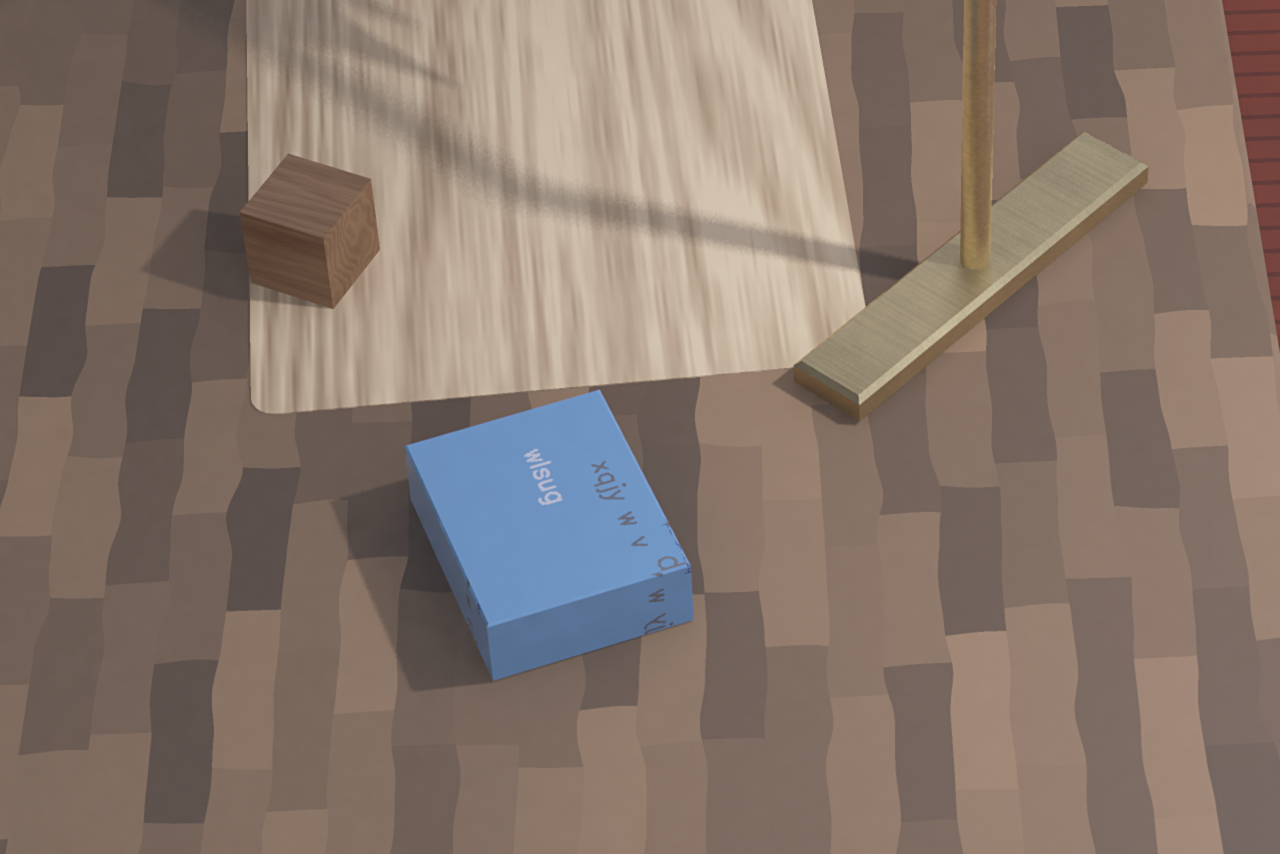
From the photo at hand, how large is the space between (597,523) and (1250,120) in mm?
1316

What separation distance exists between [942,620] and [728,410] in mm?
121

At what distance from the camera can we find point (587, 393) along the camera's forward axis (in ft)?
4.298

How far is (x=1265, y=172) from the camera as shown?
246.2cm

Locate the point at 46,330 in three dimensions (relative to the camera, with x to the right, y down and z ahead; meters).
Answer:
(-0.211, -0.034, 1.385)

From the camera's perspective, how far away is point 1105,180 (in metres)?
1.396

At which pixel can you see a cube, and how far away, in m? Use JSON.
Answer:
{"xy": [310, 230], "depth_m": 1.363}

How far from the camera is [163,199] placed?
4.696 ft

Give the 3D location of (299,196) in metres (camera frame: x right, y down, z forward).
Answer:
(-0.121, -0.082, 1.376)

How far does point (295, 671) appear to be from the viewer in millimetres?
1265

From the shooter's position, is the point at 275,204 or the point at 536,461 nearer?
the point at 536,461

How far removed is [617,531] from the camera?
1264 mm

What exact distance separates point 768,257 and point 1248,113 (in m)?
1.171

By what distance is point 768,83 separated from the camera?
1.461m

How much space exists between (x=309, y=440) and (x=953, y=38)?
30.9 centimetres

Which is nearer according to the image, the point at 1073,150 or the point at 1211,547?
the point at 1211,547

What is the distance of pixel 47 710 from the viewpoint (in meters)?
1.258

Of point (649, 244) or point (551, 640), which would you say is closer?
point (551, 640)
